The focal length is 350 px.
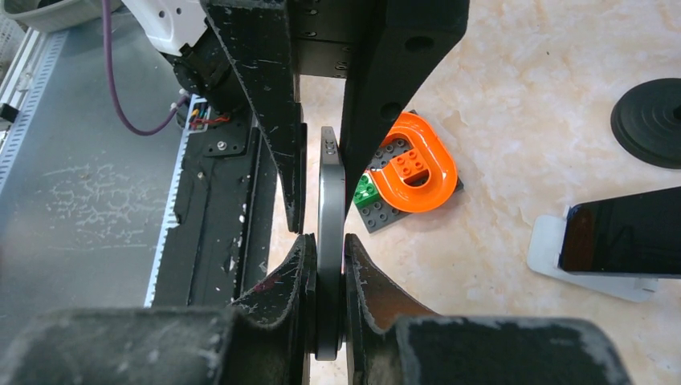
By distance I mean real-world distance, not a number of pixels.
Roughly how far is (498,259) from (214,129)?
1.434 ft

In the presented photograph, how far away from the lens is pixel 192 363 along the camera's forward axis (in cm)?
3.0

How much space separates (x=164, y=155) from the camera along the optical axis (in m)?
0.544

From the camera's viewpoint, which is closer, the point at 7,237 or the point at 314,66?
the point at 314,66

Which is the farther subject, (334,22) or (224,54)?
(224,54)

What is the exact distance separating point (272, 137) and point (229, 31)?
4.6 cm

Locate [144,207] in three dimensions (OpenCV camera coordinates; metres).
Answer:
(-0.293, 0.018, 0.514)

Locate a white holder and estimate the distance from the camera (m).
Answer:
(546,248), 0.375 m

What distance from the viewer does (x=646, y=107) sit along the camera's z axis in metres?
0.391

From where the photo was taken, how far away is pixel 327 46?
128mm

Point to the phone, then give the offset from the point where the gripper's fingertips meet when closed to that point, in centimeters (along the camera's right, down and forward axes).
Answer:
(330, 192), offset (0.1, -2.1, -4.7)

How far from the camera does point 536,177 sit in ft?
1.338

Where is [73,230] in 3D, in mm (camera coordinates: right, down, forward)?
(-411, 55, 528)

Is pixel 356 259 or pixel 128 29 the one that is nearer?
pixel 356 259

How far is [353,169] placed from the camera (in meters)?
0.143

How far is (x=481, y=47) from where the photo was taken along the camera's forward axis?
490 mm

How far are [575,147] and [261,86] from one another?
429 mm

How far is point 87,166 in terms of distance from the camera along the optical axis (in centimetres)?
57.3

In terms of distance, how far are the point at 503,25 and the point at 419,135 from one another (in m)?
0.228
